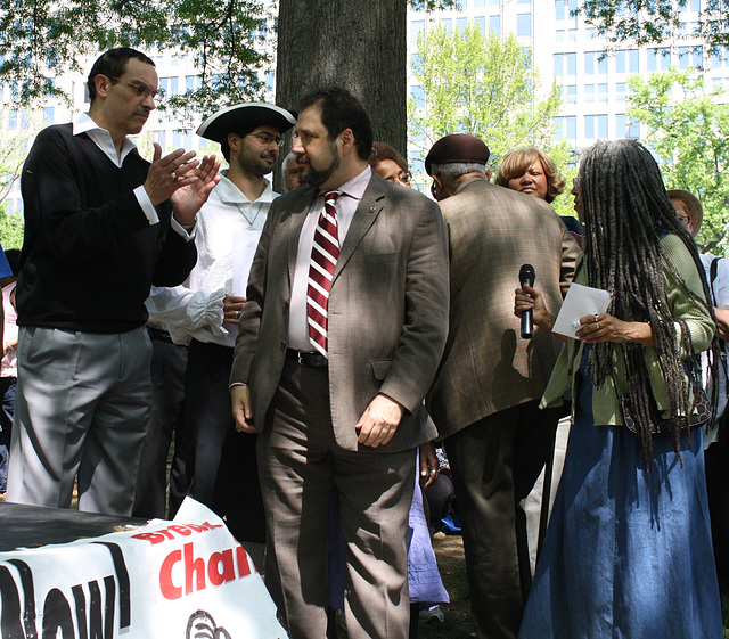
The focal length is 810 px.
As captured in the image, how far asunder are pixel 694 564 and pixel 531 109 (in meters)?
33.6

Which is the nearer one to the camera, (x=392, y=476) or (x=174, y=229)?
(x=392, y=476)

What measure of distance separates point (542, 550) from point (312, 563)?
3.03 ft

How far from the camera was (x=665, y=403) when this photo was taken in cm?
294

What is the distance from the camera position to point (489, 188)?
148 inches

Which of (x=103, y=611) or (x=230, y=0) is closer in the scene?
(x=103, y=611)

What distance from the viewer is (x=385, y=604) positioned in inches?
115

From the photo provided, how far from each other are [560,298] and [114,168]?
2044mm

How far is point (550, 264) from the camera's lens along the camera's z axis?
370 centimetres

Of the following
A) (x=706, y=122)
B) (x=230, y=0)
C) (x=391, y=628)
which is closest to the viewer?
(x=391, y=628)

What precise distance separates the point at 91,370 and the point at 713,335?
241cm

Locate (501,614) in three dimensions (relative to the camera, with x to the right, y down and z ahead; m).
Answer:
(0.58, 1.25, 3.44)

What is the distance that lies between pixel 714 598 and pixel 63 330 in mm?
2674

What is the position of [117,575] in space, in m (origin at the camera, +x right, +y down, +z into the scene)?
(-0.50, 0.52, 1.65)

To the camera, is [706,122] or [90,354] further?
[706,122]

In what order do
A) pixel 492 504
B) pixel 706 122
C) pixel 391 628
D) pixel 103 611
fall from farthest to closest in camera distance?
pixel 706 122 → pixel 492 504 → pixel 391 628 → pixel 103 611

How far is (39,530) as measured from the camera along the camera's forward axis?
1.74m

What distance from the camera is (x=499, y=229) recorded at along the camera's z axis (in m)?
3.62

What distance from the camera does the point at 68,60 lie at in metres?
11.2

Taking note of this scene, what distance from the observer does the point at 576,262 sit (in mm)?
3383

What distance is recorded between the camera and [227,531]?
6.48 feet

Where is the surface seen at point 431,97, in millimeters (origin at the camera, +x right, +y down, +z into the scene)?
(2781, -9268, 34000)

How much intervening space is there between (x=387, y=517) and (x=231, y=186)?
1863 millimetres
